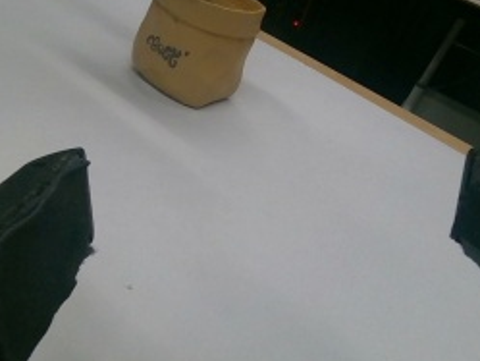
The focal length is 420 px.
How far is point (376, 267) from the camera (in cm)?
22.5
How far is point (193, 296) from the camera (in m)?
0.17
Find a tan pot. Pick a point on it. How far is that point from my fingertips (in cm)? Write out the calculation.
Where the fingertips would meet: pixel (271, 163), depth ≈ 11.2 cm
Tan pot: pixel (199, 41), depth ≈ 27.8 cm
Ahead = object depth − fingertip depth = 27.8 − 11.2 = 16.6 cm
Right of the fingertips ≈ -3.4 cm
Down from the fingertips ≈ -7.1 cm
Straight-line distance = √(ahead² + right² + down²) = √(16.6² + (-3.4)² + (-7.1)²) = 18.4 cm
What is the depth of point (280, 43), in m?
0.56
